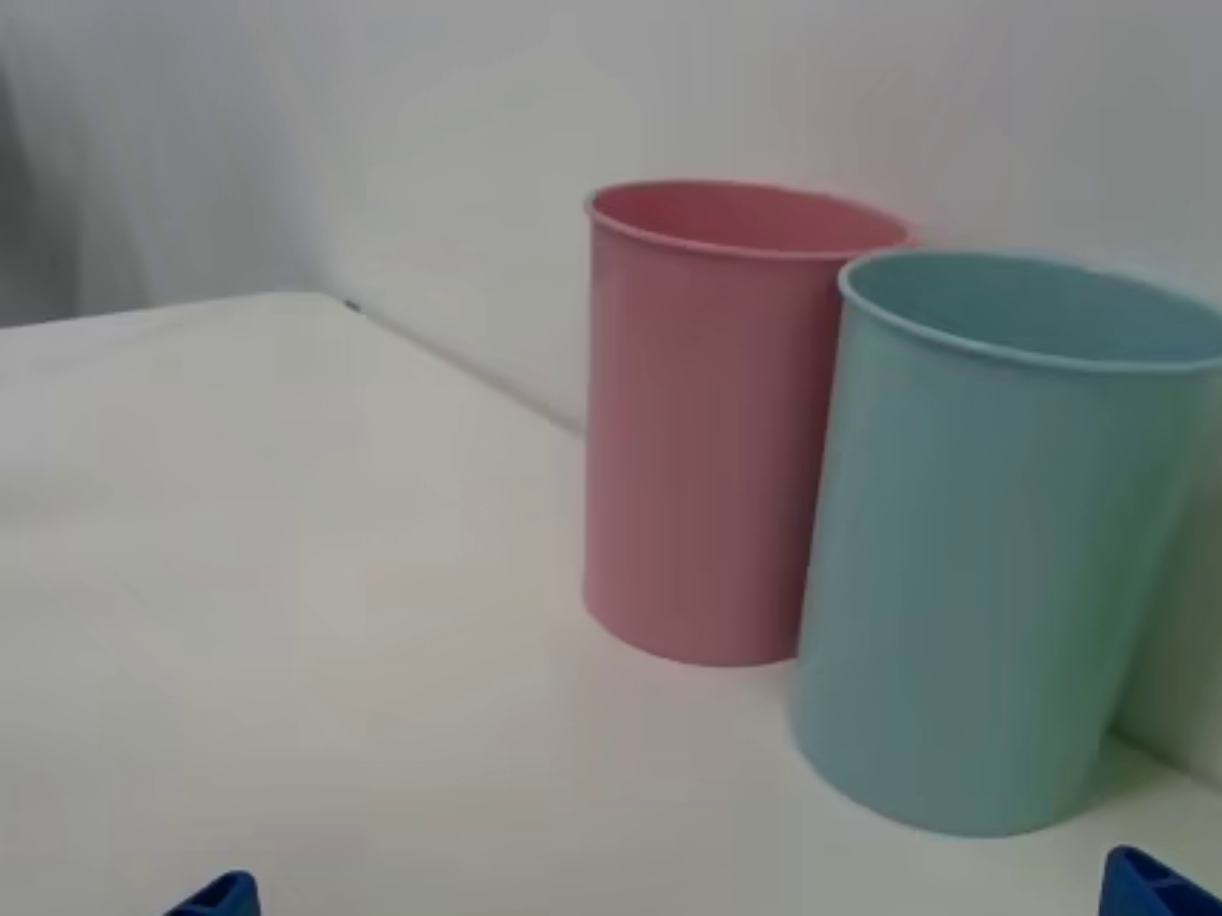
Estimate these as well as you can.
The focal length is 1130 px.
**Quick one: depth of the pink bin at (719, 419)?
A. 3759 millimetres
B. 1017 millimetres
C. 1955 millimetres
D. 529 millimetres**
D

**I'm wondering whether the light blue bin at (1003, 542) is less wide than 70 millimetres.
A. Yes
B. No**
B

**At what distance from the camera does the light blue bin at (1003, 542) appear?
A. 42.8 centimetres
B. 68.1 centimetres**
A

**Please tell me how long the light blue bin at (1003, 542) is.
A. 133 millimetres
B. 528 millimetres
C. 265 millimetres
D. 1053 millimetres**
C

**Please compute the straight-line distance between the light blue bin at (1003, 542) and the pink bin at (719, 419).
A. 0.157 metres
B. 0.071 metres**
A

